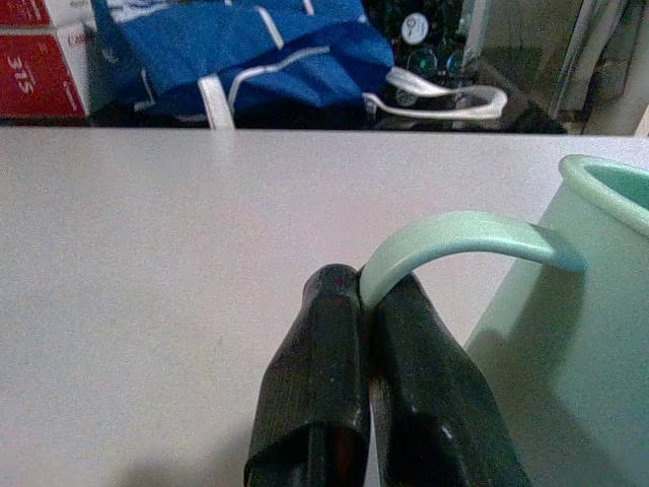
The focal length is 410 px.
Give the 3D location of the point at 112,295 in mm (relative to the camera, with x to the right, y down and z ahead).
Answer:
(-137, 35, 260)

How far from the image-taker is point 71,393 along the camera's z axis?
20.3 centimetres

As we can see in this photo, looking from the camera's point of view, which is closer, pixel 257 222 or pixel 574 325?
pixel 574 325

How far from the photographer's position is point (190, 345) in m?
0.226

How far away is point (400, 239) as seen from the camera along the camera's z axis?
0.277 feet

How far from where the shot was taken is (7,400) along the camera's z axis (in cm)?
20.1

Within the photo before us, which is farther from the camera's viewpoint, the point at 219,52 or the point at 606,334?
the point at 219,52

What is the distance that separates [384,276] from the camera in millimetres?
80

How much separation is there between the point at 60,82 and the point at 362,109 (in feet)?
1.267

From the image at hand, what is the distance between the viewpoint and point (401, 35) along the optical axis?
732mm

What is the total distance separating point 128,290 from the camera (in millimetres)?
263

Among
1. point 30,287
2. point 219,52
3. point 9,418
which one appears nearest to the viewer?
point 9,418

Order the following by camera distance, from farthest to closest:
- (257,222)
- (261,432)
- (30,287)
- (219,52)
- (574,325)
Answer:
(219,52) → (257,222) → (30,287) → (574,325) → (261,432)

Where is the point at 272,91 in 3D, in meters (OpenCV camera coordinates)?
(-0.067, -0.178, 0.493)

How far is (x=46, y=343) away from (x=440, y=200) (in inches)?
11.62

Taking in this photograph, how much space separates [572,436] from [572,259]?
3.9 cm

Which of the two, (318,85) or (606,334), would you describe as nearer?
(606,334)

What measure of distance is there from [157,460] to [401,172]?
0.303 m

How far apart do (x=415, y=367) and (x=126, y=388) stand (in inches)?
7.46

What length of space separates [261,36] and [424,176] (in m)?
0.256

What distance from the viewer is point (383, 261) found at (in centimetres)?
8.3

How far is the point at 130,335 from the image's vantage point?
23.3cm

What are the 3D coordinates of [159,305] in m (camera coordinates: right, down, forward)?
(-0.103, 0.040, 0.251)
